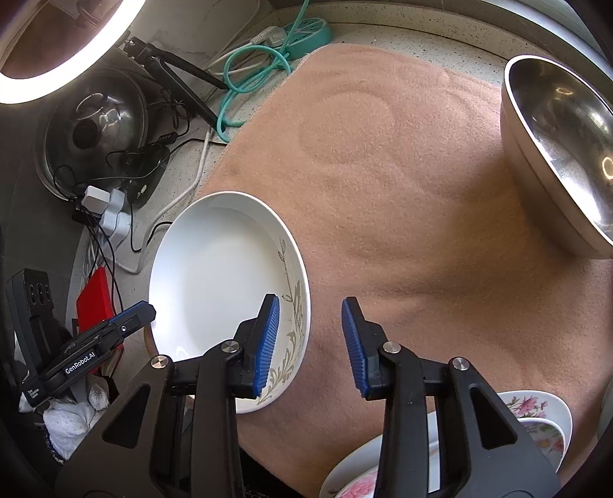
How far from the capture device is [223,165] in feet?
0.74

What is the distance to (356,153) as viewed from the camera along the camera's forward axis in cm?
17.6

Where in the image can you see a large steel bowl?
[563, 153]

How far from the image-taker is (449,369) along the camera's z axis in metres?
0.06

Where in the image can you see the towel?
[383,172]

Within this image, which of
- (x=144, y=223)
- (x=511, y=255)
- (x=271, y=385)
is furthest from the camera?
(x=144, y=223)

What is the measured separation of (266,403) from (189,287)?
13.8cm

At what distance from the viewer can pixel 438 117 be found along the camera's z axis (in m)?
0.16

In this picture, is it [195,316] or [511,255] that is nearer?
[511,255]

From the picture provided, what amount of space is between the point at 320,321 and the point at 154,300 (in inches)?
6.78

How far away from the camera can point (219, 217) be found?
196 mm

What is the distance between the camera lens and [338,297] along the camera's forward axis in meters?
0.16

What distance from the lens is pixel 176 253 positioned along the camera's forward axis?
212 millimetres

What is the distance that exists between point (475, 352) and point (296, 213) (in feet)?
0.55

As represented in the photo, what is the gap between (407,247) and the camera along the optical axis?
5.71 inches

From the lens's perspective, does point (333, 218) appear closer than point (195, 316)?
Yes

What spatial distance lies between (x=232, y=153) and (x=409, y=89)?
7.36 inches

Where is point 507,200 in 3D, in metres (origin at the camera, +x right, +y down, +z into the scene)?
(0.142, -0.030, 0.121)

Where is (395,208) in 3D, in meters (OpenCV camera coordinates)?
(0.060, -0.023, 0.154)
